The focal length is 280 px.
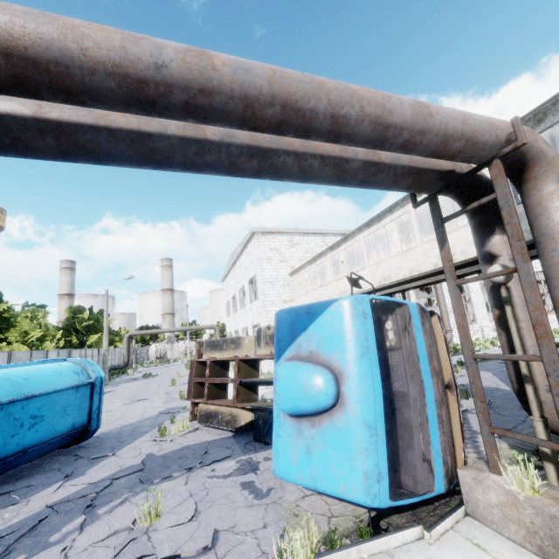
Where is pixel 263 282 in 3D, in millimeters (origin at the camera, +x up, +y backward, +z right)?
(-237, -21641, -1251)

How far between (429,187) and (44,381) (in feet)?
33.8

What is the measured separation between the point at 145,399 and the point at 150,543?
13743mm

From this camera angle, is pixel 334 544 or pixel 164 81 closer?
pixel 164 81

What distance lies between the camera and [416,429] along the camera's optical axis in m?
4.25

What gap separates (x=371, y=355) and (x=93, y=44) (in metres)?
4.46

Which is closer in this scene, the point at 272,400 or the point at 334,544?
the point at 334,544

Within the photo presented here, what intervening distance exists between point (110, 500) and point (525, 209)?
29.3 ft

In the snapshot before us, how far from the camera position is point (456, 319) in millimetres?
4320

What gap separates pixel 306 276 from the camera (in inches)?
904

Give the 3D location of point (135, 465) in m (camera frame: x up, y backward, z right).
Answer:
(-4.60, -6.93, -3.56)

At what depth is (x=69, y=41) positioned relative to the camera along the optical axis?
2.00 m

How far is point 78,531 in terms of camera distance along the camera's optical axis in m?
4.57

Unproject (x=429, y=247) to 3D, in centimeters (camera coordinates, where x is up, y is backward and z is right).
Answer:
(115, -1011, 542)

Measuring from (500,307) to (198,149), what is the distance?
504cm

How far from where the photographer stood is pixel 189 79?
7.55 ft

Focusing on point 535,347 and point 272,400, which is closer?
point 535,347

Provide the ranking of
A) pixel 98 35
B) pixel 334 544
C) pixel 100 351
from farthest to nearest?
pixel 100 351 → pixel 334 544 → pixel 98 35

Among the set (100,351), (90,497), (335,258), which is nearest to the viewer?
(90,497)

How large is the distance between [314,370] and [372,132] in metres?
3.19

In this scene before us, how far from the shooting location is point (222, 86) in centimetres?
239

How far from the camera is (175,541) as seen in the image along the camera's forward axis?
4055 mm

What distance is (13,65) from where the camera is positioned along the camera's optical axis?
1967 millimetres
